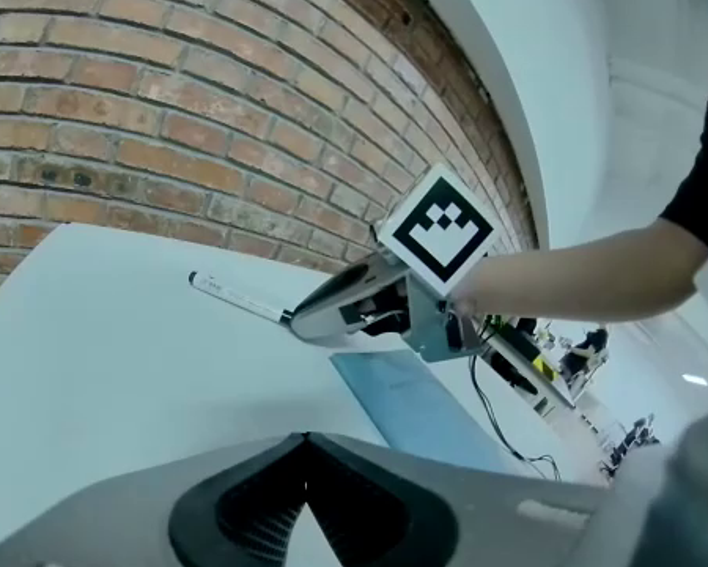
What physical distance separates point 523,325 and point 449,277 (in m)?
2.947

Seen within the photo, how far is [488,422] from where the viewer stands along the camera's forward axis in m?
0.294

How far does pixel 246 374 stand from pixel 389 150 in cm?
60.5

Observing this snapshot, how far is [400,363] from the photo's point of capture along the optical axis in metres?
0.289

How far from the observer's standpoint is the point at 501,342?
1.272m

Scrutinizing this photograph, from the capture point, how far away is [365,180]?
581 millimetres

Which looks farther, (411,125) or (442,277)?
(411,125)

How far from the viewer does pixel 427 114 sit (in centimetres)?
58.4

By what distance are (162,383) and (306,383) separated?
111mm

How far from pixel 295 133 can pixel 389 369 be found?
0.453 metres

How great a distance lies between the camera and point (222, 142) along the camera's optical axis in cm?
35.7

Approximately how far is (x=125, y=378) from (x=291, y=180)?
46.5 centimetres

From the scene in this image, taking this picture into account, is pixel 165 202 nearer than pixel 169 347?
No

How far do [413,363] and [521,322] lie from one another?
285.2 centimetres

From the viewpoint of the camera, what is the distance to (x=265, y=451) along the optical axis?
2.97 inches

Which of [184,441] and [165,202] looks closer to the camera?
[184,441]

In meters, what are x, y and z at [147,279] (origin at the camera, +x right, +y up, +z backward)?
(-0.202, 0.010, -0.181)

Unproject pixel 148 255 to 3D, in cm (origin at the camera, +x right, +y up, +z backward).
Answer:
(-23.7, 4.1, -21.7)

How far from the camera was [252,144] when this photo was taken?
0.390 metres

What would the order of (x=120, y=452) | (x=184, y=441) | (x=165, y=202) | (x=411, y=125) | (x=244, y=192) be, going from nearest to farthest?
(x=120, y=452) → (x=184, y=441) → (x=165, y=202) → (x=244, y=192) → (x=411, y=125)

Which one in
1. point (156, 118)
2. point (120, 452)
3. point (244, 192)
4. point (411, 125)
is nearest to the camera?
point (120, 452)

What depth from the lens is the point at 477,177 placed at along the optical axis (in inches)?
33.33

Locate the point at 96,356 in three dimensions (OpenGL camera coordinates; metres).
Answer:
(-0.158, -0.041, -0.090)
